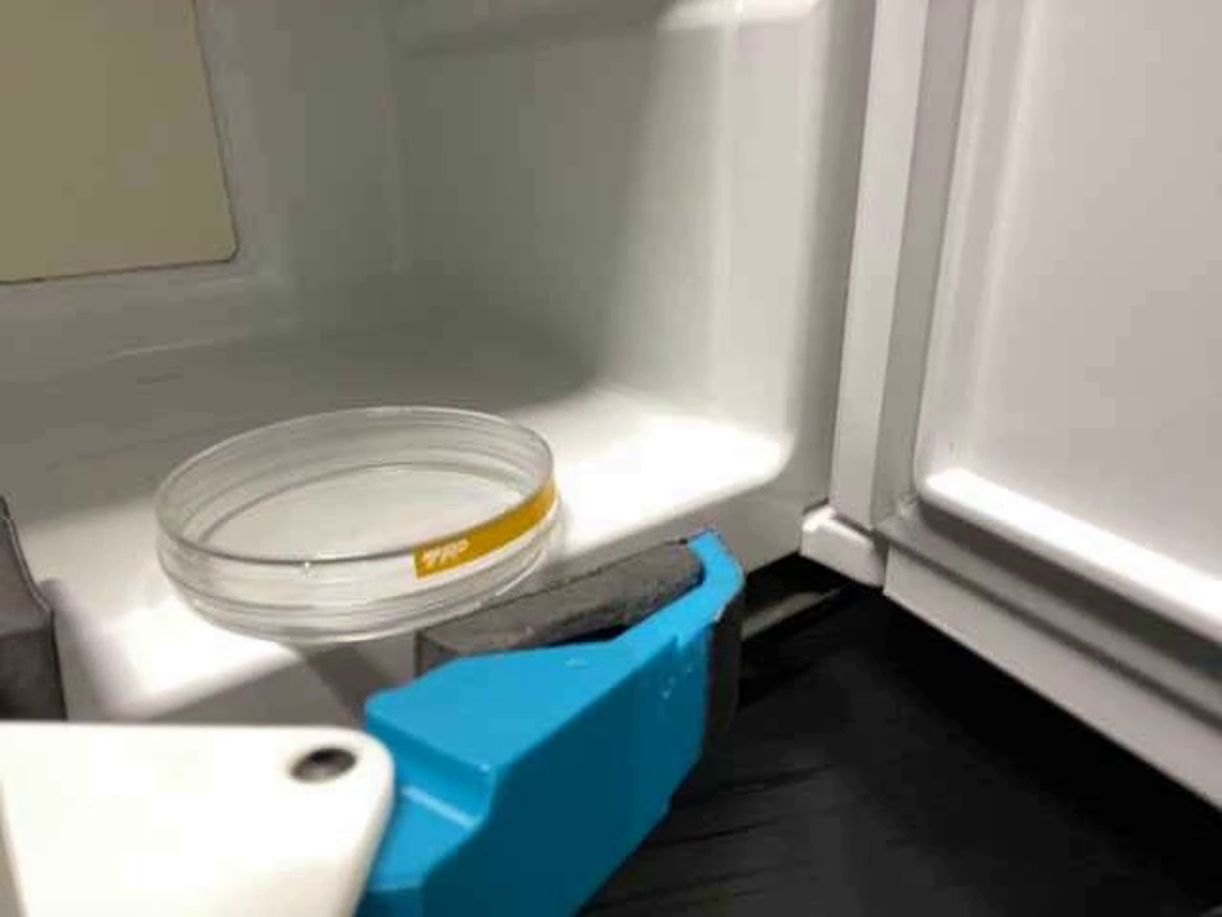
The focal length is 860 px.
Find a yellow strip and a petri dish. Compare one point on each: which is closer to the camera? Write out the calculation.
Yellow strip: at (461, 549), depth: about 18.1 cm
Petri dish: at (363, 524), depth: about 22.5 cm
Depths: 18.1 < 22.5
Answer: yellow strip
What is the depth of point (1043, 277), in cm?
18.9
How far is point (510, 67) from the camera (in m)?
0.351
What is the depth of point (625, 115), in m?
0.294
